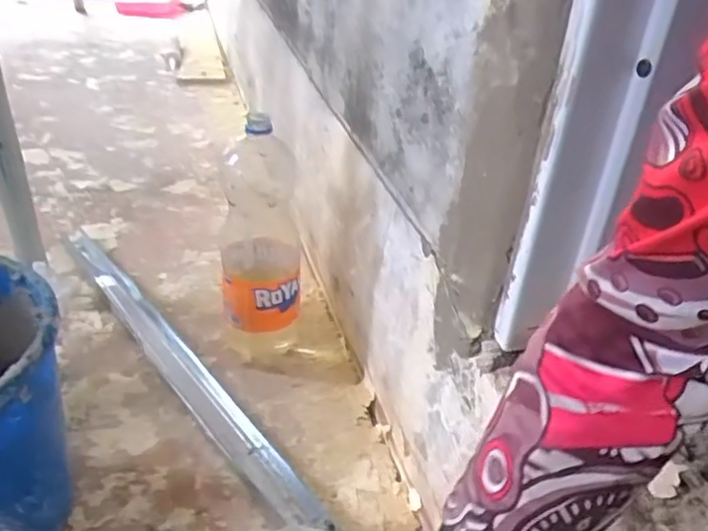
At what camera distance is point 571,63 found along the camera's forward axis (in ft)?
1.306

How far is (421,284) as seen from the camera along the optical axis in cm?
63.0

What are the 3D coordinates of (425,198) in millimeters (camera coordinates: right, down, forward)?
(68, -63, 601)

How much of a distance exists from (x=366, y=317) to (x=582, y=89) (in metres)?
0.470

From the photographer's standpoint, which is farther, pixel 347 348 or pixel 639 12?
pixel 347 348

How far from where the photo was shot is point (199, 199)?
4.149ft

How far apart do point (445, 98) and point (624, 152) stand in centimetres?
17.2

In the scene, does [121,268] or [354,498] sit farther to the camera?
[121,268]

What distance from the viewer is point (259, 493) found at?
712 millimetres

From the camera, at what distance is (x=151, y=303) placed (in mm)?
983

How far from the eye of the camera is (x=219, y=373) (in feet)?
2.841

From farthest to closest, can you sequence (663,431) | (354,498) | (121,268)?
1. (121,268)
2. (354,498)
3. (663,431)

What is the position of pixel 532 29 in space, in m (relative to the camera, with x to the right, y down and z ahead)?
(0.120, -0.158, 0.424)

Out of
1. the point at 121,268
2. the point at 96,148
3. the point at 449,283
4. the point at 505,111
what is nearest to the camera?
the point at 505,111

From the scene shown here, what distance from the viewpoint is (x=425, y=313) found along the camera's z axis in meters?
0.626

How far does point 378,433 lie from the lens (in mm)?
785

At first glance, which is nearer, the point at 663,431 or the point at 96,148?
the point at 663,431

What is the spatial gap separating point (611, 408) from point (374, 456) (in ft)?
1.607

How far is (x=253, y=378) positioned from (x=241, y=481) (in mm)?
165

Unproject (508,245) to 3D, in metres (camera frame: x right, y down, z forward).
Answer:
(0.121, -0.016, 0.497)

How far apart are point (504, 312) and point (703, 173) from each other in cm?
27.9

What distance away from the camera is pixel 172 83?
1.826 m

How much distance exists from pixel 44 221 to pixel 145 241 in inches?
7.61
